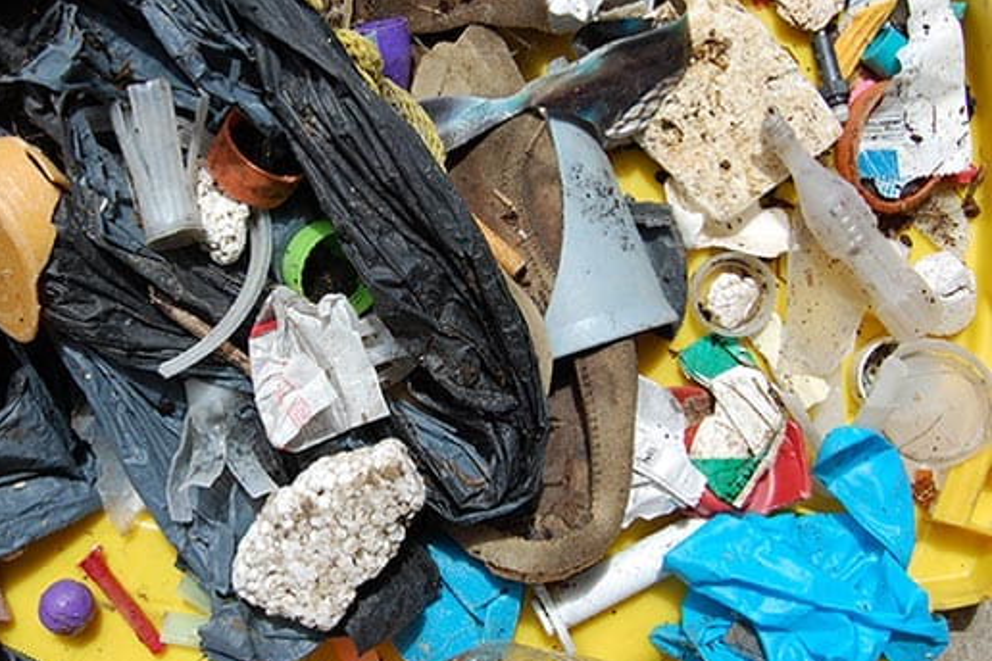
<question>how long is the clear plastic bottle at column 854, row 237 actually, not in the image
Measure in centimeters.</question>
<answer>That's around 10.4 cm.</answer>
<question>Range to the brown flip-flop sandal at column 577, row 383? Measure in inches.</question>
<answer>26.7 in from the camera.</answer>
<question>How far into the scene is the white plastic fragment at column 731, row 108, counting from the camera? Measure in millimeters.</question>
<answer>706 mm.</answer>
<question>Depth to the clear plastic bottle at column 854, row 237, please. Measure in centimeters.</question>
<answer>69.6 cm.</answer>
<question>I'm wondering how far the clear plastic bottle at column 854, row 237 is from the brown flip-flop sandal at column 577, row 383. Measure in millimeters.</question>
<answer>Approximately 122 mm.</answer>
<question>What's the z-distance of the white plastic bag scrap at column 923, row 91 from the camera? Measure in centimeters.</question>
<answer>Somewhere near 71.9 cm.</answer>
